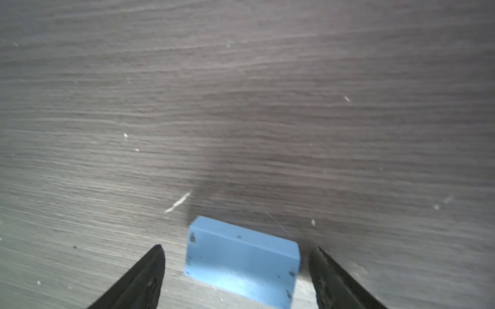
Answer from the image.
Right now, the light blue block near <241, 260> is 0.2 inches from the gripper tips.
